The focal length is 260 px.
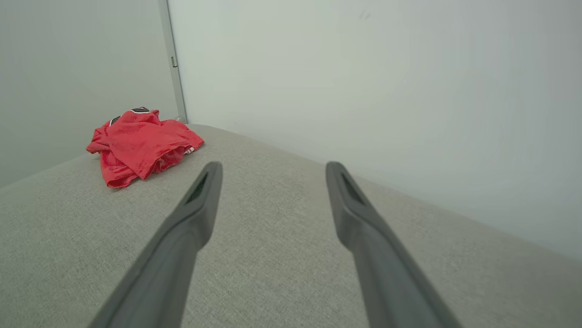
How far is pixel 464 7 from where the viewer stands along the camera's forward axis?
0.424 metres

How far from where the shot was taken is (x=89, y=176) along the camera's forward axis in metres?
0.408

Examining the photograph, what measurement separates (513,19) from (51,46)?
0.988 metres

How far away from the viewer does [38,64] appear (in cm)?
58.4

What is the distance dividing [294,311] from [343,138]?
0.460 meters

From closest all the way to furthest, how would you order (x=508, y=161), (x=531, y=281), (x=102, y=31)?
(x=531, y=281) → (x=508, y=161) → (x=102, y=31)

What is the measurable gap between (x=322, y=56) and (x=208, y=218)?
57.4 cm

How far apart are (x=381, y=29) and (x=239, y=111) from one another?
470 mm

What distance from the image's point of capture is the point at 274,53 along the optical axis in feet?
2.151

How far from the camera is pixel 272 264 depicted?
279mm

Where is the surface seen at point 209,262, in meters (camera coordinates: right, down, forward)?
(-0.087, 0.105, 0.274)

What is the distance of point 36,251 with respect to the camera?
0.908 feet

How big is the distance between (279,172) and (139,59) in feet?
2.229

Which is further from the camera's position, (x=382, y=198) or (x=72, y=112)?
(x=72, y=112)

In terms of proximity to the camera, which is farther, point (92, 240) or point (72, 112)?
point (72, 112)

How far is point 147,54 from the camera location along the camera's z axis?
31.53 inches

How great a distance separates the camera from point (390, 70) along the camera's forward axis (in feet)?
1.708

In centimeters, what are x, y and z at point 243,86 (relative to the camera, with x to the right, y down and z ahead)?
(-14.3, -23.3, 76.1)

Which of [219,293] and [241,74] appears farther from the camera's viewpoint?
[241,74]

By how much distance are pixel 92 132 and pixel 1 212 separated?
1.590ft

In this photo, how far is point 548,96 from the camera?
408 mm

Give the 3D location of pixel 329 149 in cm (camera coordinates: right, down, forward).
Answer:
(9.6, -3.9, 66.9)

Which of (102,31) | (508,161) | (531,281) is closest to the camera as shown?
(531,281)
